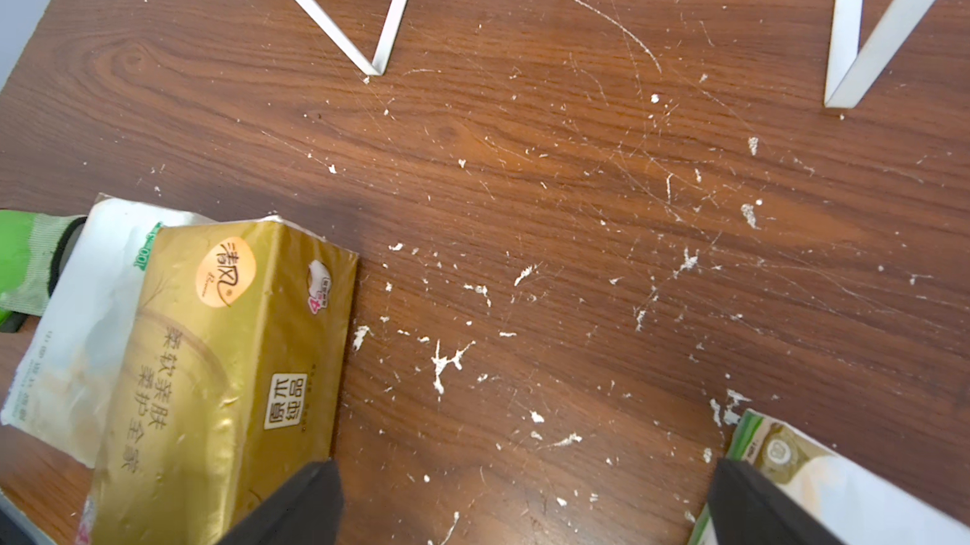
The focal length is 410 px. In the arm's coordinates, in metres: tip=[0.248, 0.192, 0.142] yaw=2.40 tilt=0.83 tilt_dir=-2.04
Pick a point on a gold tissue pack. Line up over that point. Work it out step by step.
Gold tissue pack: pixel (224, 399)
Where the gripper would land: (577, 441)
Gap right in the picture ≈ -0.149 m
Gap up in the picture ≈ 0.016 m
Picture right, in the arm's axes = (cos(yaw), sin(yaw)) = (cos(2.40), sin(2.40)) = (-0.737, 0.675)
Picture up, in the arm's axes = (-sin(yaw), cos(yaw)) = (-0.675, -0.737)
Move = gap right * picture right + gap up * picture up = -0.149 * (-0.737, 0.675) + 0.016 * (-0.675, -0.737) = (0.099, -0.112) m
Target = tip + move = (0.248, 0.192) + (0.099, -0.112) = (0.347, 0.080) m
Length of the move = sqrt(0.099^2 + (-0.112)^2) = 0.149 m
Lined up before moving (within 0.02 m)? 0.149 >= 0.02, so no
